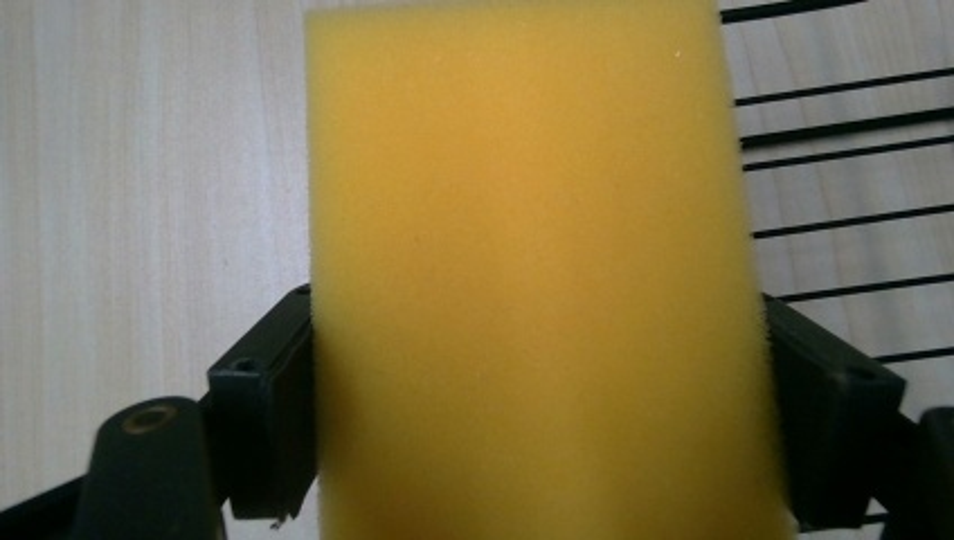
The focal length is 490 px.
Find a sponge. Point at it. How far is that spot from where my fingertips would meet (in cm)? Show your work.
Where the fingertips would meet: at (514, 298), depth ≈ 11.2 cm
Sponge: at (529, 271), depth ≈ 7.0 cm
Forward = object depth - fingertip depth = 7.0 - 11.2 = -4.2 cm
Right of the fingertips ≈ -0.1 cm
Down from the fingertips ≈ -0.6 cm
Distance = √(forward² + right² + down²) = √((-4.2)² + (-0.1)² + (-0.6)²) = 4.2 cm
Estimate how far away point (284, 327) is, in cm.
7.6
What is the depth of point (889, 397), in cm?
6.2
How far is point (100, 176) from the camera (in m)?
0.173
